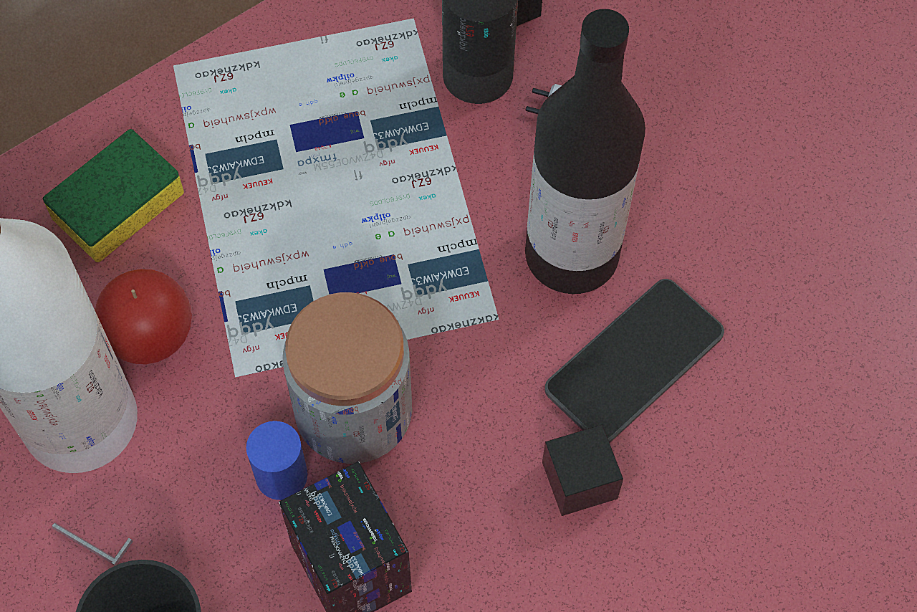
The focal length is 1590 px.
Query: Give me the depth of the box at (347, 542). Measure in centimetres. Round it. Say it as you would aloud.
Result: One hundred six centimetres.
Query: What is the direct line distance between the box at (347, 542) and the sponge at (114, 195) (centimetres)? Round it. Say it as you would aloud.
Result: Thirty-seven centimetres.
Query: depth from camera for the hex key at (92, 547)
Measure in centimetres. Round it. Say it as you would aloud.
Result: One hundred sixteen centimetres.
